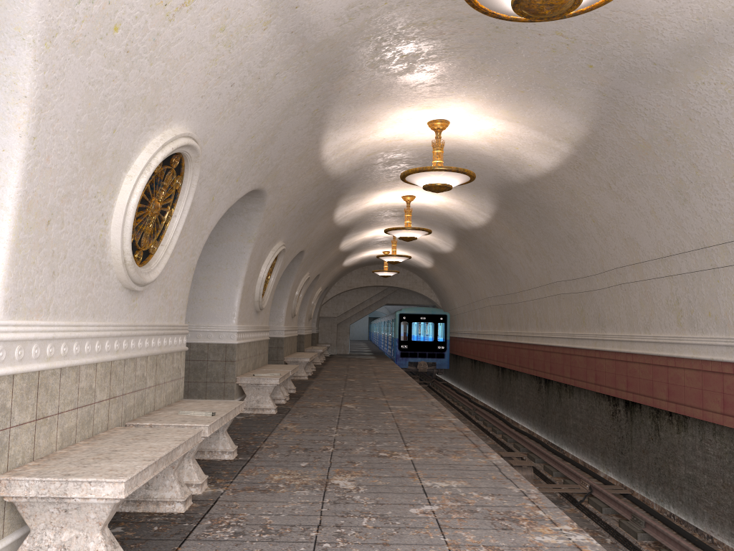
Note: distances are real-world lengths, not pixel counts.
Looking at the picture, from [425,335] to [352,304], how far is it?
459cm

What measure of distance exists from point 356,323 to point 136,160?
202ft

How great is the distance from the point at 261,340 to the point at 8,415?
809cm

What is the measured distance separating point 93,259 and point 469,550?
282cm

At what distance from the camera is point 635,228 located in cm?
814

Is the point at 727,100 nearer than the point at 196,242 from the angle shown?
Yes

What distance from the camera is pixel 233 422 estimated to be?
26.4ft

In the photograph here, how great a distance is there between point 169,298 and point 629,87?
475 cm

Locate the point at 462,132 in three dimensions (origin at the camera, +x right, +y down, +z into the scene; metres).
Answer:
(1.34, -2.00, 8.91)

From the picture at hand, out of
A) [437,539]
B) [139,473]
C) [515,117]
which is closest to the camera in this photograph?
[139,473]

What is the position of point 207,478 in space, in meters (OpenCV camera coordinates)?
(-1.28, 1.63, 5.12)

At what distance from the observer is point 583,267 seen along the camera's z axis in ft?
34.0

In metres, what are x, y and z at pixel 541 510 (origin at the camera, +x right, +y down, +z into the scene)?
(1.21, 1.63, 4.42)

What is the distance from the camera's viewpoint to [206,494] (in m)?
4.62

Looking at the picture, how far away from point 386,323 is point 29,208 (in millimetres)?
30011

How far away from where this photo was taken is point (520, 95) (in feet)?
23.8

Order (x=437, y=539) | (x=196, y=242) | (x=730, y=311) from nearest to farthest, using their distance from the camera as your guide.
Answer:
(x=437, y=539), (x=196, y=242), (x=730, y=311)

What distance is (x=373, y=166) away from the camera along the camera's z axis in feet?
34.0

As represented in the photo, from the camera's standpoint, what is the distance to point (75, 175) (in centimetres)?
345

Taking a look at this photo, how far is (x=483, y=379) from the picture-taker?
64.9 ft

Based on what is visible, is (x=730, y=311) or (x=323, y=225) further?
(x=323, y=225)

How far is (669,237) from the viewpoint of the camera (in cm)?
746

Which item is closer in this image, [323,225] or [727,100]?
[727,100]
